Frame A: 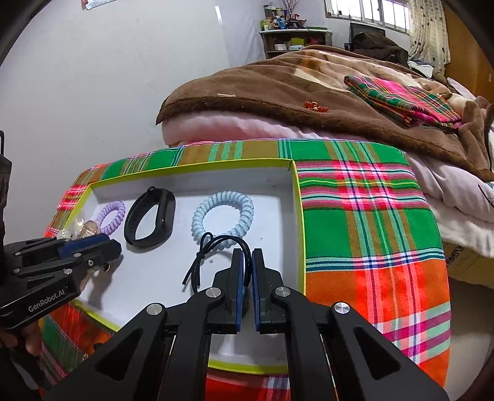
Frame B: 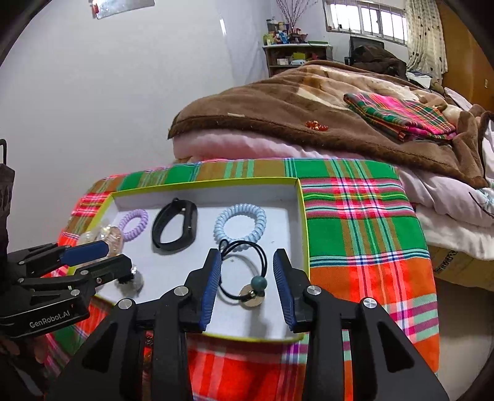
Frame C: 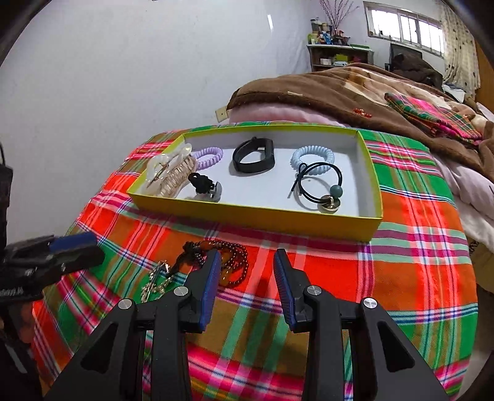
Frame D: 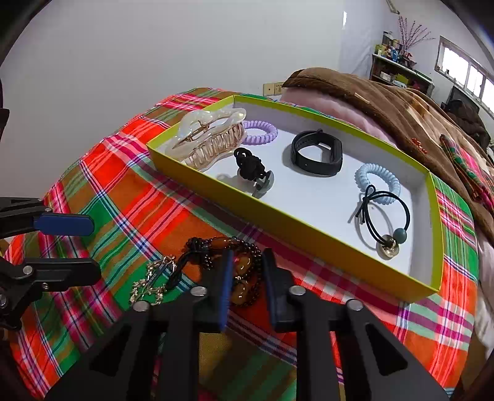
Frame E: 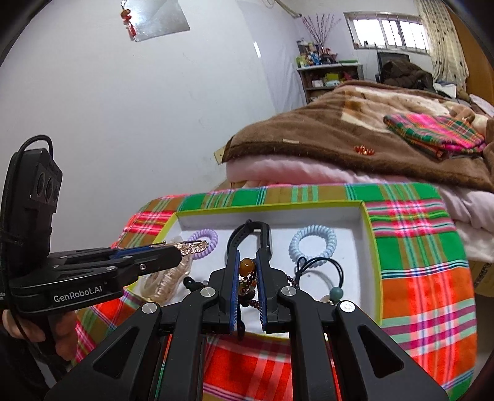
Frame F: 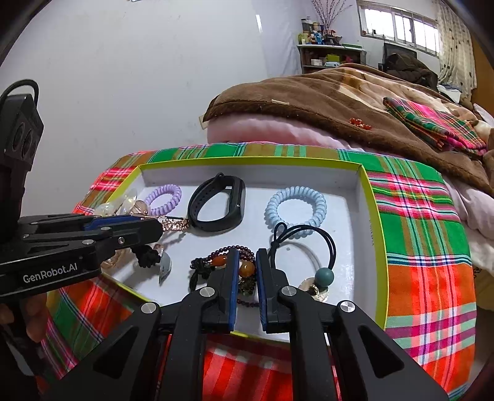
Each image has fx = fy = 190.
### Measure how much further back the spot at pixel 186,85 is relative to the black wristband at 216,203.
~0.701 m.

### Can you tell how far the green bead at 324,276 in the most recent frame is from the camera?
~0.110 m.

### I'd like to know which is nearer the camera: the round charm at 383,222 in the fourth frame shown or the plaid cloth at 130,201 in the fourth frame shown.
The round charm.

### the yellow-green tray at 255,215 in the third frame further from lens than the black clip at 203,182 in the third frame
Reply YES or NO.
NO.

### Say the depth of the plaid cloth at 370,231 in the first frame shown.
~0.131 m.

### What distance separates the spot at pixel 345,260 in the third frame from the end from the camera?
~0.103 m.

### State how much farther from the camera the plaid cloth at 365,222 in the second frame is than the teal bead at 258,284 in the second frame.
~0.032 m.

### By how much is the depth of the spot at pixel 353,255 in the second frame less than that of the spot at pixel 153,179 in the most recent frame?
0.091 m.

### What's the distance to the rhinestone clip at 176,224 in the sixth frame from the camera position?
~0.166 m.

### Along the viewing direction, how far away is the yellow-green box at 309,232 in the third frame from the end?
~0.105 m.

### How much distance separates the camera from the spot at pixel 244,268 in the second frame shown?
~0.166 m.

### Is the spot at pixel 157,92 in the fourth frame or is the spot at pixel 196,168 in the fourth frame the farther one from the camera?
The spot at pixel 157,92 in the fourth frame.

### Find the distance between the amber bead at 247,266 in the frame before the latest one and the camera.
~0.113 m.

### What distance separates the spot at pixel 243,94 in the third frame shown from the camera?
~0.483 m.

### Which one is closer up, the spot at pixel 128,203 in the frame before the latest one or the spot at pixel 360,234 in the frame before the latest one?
The spot at pixel 360,234 in the frame before the latest one.

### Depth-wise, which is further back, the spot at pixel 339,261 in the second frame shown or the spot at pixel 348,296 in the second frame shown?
The spot at pixel 339,261 in the second frame shown.

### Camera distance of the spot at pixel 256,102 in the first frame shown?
~0.317 m.

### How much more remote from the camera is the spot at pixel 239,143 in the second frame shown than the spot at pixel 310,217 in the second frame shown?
~0.188 m.

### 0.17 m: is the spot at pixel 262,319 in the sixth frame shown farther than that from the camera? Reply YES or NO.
NO.

